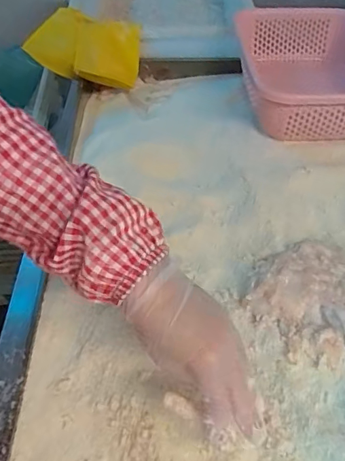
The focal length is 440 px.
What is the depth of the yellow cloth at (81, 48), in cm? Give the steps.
Edge pixels: (22, 43), (138, 72)
Physical size ~ 20.0 cm
Apparent size = sqrt((138 - 22)**2 + (72 - 43)**2) = 120 px
Distance from the camera = focal length * physical size / apparent size = 440 * 20.0 / 120 = 73.3 cm
